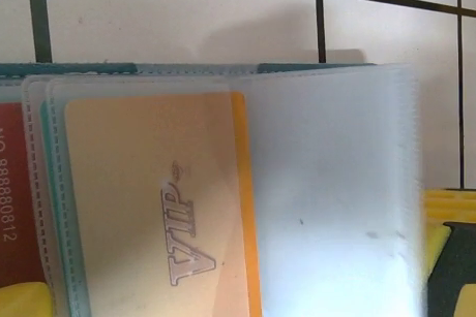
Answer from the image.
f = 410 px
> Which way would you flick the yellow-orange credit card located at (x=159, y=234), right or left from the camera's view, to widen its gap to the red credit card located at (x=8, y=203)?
Right.
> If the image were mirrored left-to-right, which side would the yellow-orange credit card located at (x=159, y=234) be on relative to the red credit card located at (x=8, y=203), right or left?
Left.
